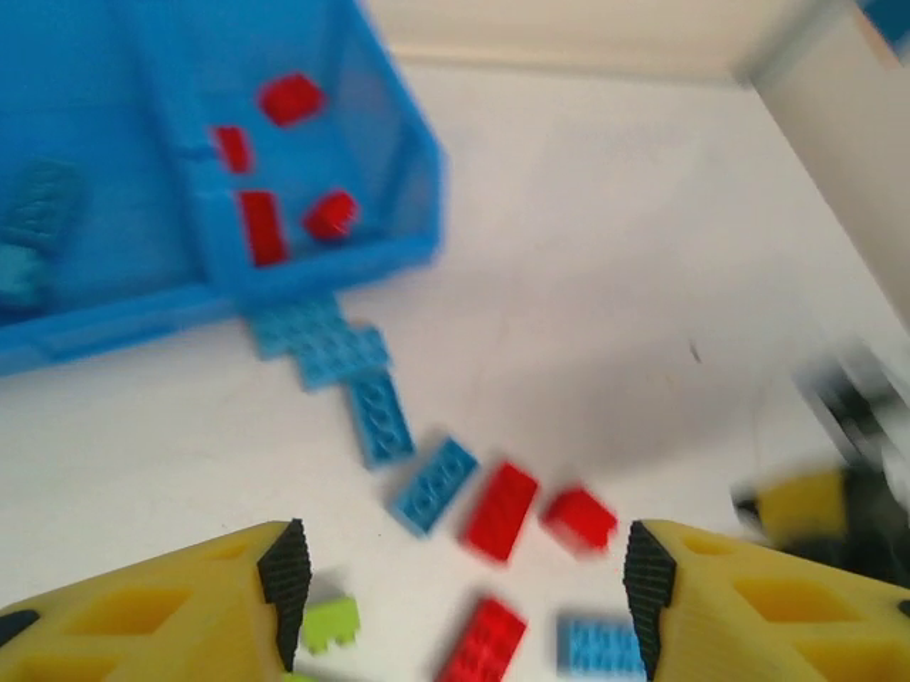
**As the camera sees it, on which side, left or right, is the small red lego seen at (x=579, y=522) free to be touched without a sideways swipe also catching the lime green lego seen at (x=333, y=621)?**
Right

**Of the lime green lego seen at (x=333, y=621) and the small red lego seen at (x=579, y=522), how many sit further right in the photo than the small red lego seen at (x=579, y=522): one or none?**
None

